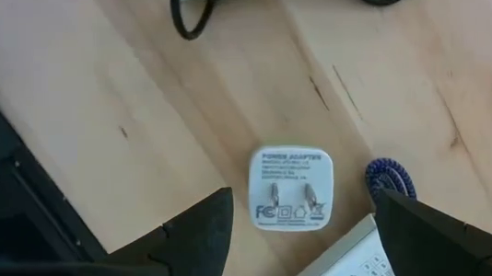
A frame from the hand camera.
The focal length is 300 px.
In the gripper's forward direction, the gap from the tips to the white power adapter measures one inch.
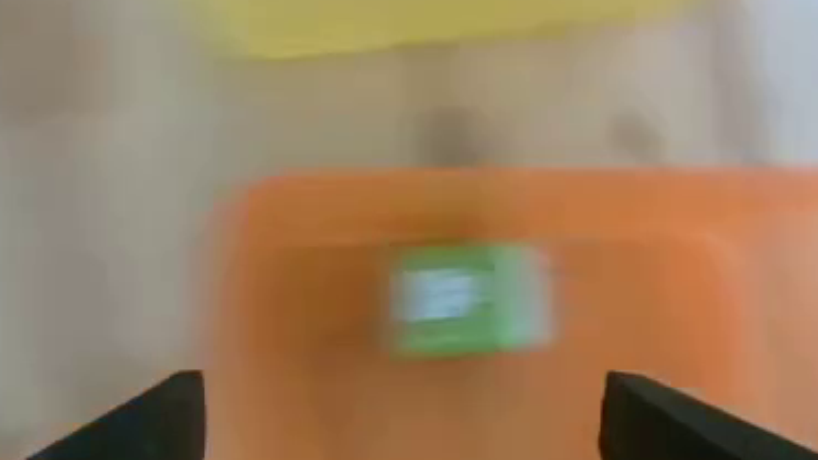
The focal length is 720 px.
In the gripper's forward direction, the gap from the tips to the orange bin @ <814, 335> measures five inches.
